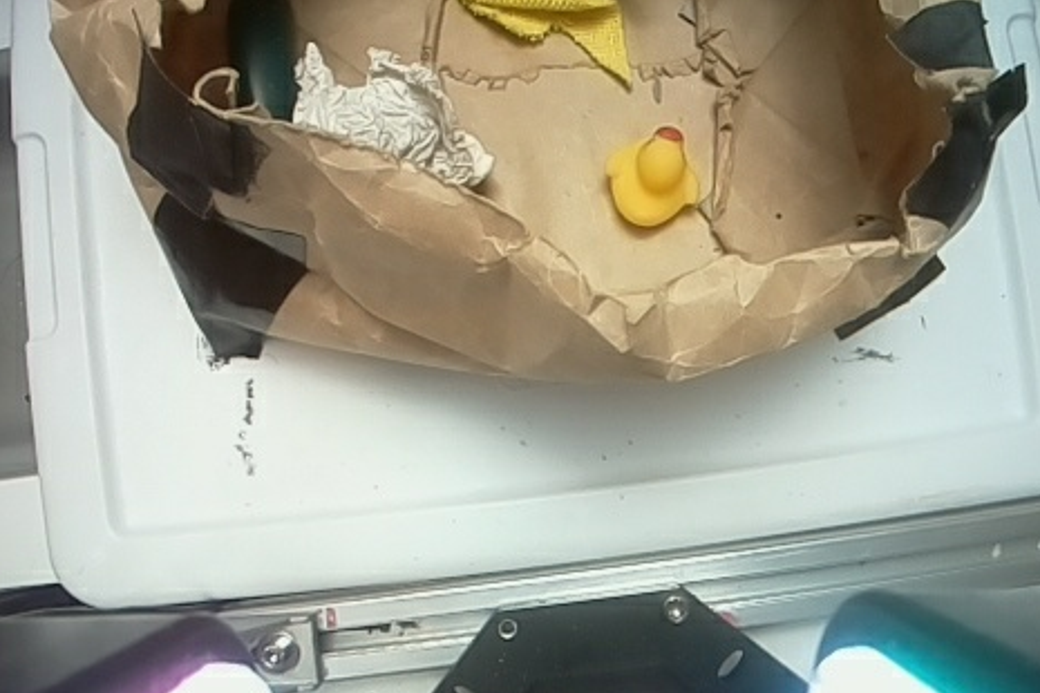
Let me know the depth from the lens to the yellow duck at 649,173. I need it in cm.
26.3cm

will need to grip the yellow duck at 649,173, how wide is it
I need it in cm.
2.9cm

